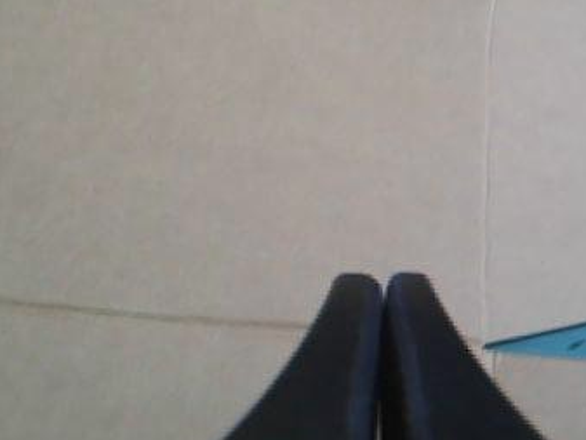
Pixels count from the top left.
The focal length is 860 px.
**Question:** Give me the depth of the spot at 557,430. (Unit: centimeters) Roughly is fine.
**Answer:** 29

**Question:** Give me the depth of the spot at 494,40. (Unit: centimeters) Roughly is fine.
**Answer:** 35

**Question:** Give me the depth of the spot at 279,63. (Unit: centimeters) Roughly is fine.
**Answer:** 35

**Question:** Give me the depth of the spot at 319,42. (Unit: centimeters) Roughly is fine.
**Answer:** 35

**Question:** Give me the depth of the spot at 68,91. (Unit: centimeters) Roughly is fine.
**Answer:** 35

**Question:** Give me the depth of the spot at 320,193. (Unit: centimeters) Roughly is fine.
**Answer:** 32

